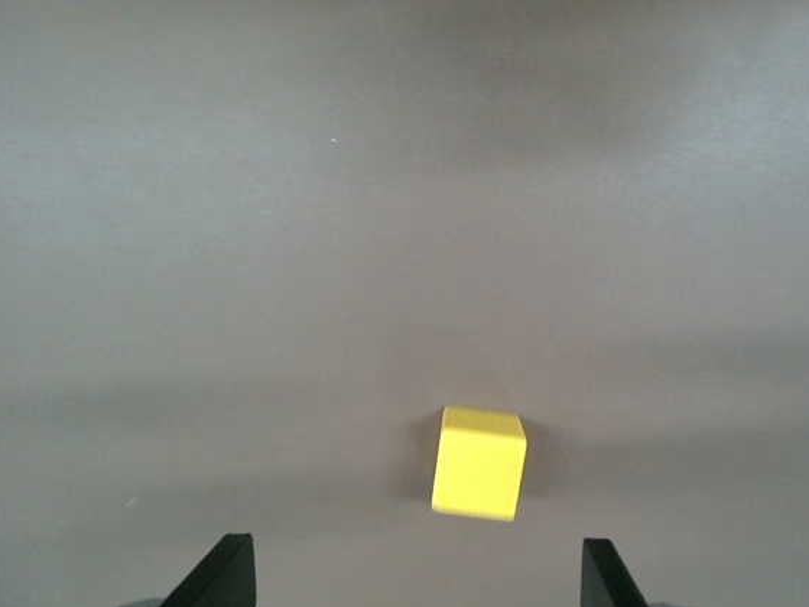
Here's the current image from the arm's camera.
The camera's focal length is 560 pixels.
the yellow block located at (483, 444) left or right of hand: Right.
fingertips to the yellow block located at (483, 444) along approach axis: 0.155 m.
